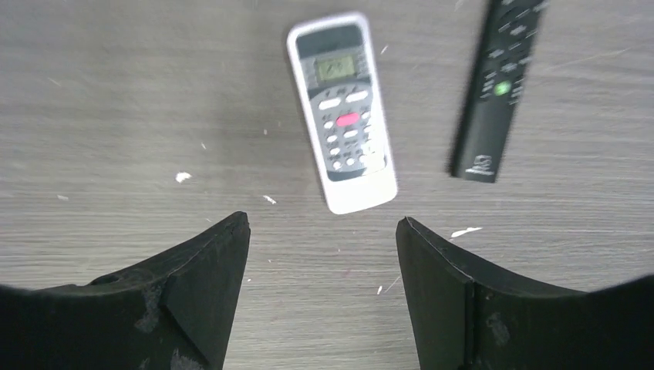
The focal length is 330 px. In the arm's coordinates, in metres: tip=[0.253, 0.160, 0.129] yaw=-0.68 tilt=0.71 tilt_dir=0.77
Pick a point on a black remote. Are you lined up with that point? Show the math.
Black remote: at (496, 89)
Going straight down, the gripper lands at: (310, 182)
Offset right in the image: about 0.136 m
Offset up in the image: about 0.070 m
Image right, in the arm's axes = (cos(yaw), sin(yaw)) = (cos(-0.68), sin(-0.68)) = (0.778, -0.629)
Image up, in the arm's axes = (-sin(yaw), cos(yaw)) = (0.629, 0.778)
Move = offset right * image right + offset up * image up = 0.136 * (0.778, -0.629) + 0.070 * (0.629, 0.778) = (0.150, -0.031) m
Goal = tip + move = (0.253, 0.160) + (0.150, -0.031) = (0.403, 0.129) m
Distance to move = sqrt(0.150^2 + (-0.031)^2) = 0.153 m
Lined up (within 0.02 m)? 0.153 >= 0.02, so no
